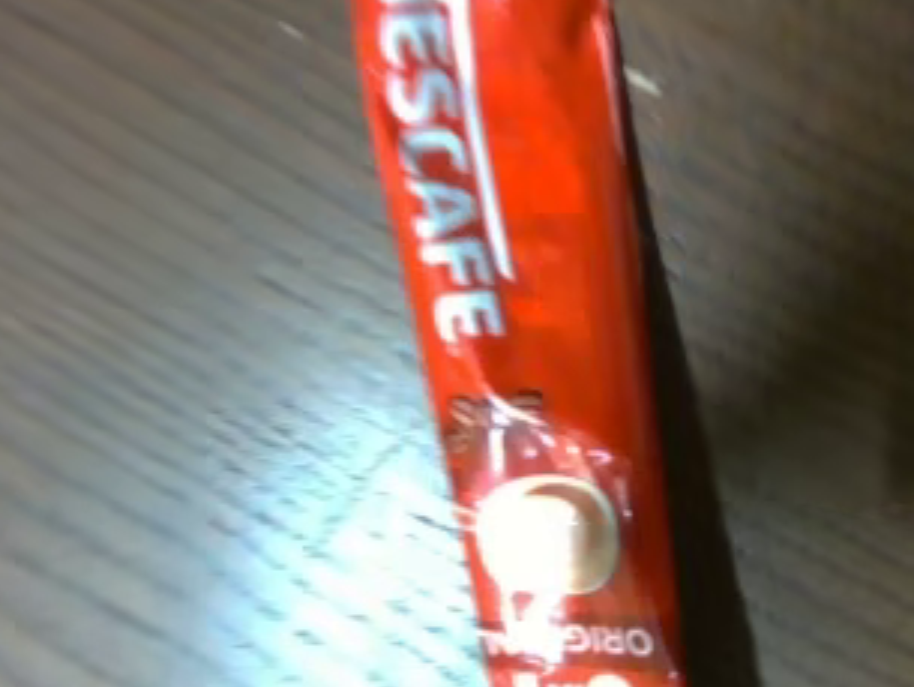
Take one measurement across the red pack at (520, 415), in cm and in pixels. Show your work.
Physical span ≈ 2.6 cm
Endpoints: (442, 427), (653, 397)
Span in pixels = √((653 - 442)² + (427 - 397)²) = 213 px
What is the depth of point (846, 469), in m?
0.123
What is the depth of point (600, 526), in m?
0.119
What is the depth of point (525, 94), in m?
0.108
